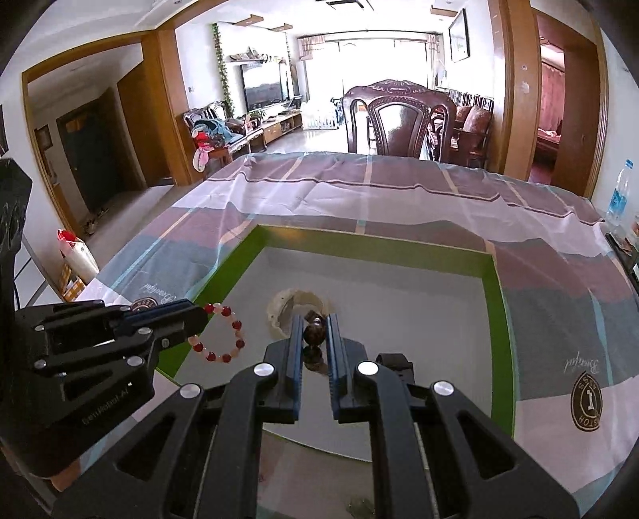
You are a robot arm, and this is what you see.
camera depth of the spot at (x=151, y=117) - 94.5 in.
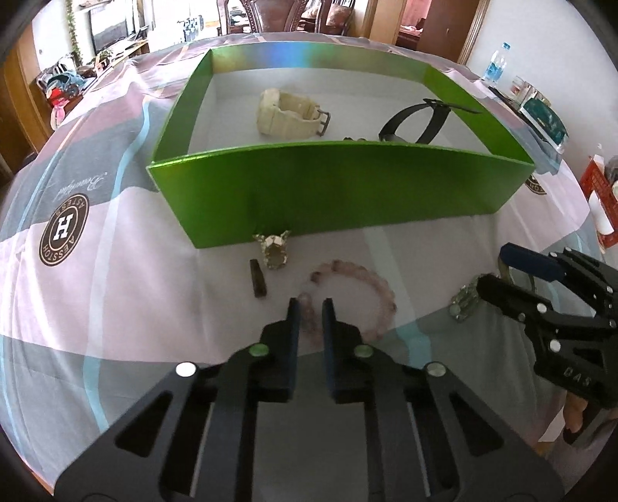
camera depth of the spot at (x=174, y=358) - 4.2 in.
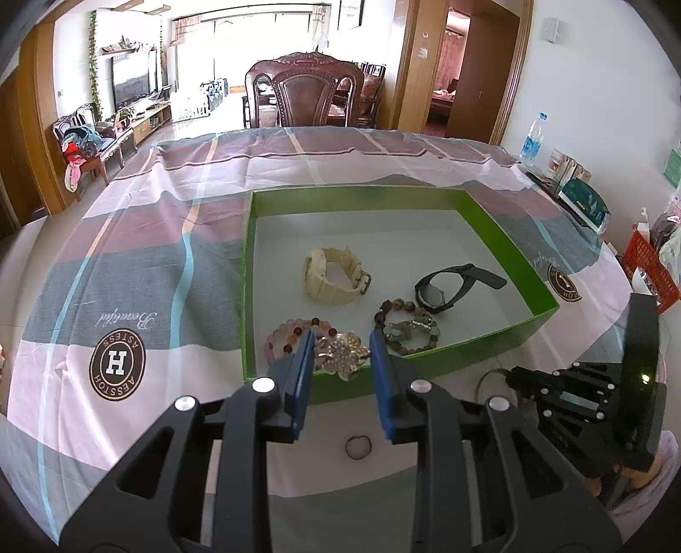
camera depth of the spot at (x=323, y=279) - 9.2 in.
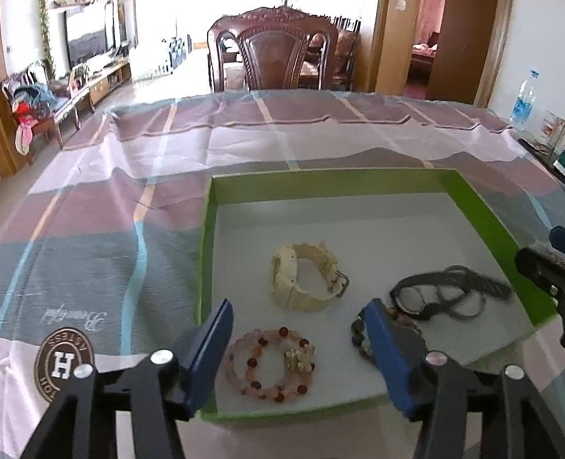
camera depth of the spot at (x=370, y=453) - 5.8 in.
